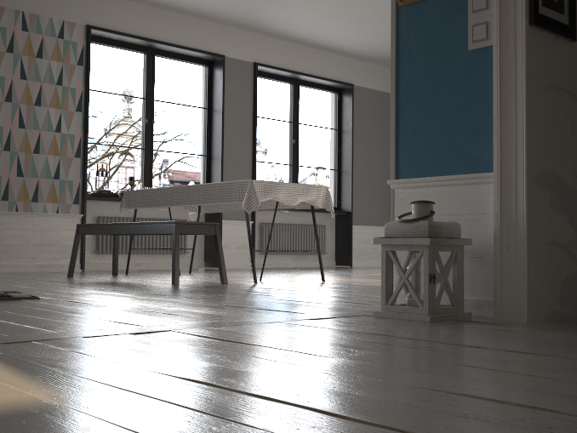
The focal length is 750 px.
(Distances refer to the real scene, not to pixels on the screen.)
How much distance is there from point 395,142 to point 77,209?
206 inches

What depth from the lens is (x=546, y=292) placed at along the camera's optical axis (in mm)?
3015

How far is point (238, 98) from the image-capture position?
9411 mm

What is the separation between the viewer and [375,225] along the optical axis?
36.3ft

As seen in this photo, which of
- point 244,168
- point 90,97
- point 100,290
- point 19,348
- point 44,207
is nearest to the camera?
point 19,348

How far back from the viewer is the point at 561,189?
3.11 m

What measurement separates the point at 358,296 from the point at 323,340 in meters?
2.06

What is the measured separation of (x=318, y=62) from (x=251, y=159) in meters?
1.86

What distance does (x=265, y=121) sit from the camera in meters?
50.2

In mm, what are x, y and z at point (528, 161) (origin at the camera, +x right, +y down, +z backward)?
(947, -218, -2949)

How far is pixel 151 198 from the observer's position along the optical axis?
6679 mm

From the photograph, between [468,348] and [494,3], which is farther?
[494,3]

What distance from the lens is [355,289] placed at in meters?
5.06

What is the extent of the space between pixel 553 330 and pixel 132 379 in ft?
5.29

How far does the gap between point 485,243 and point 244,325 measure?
1.08 metres

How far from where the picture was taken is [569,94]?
318cm

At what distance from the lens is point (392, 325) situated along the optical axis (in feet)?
9.06

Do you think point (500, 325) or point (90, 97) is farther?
point (90, 97)

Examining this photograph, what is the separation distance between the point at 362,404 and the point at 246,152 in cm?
823

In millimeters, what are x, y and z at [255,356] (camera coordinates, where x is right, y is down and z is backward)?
(-84, 361, -1942)

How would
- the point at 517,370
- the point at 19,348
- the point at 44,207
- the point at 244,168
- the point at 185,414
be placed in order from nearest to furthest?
the point at 185,414
the point at 517,370
the point at 19,348
the point at 44,207
the point at 244,168

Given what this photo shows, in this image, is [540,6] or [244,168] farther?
[244,168]

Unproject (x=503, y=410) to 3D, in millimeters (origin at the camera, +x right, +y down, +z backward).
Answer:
(380, 343, -1330)
